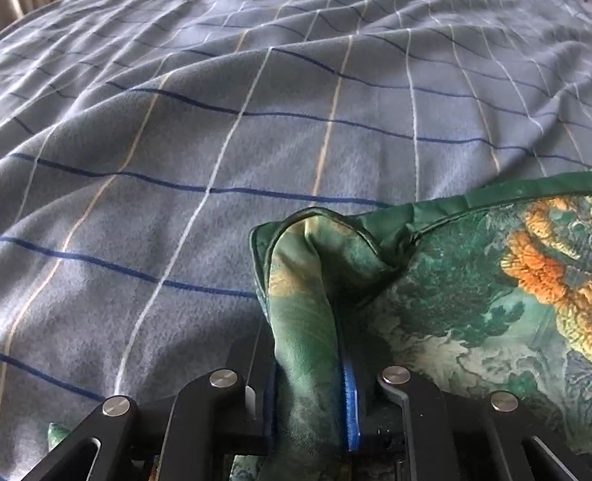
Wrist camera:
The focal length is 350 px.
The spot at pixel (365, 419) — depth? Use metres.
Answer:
0.065 m
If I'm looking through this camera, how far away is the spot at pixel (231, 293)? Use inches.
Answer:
4.4 in
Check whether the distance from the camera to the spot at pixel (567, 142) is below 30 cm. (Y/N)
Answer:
Y
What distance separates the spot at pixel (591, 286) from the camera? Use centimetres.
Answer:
9.5 cm
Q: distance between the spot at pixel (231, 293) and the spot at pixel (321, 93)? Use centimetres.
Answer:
11.6 cm
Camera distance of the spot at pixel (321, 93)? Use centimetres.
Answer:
17.2 cm
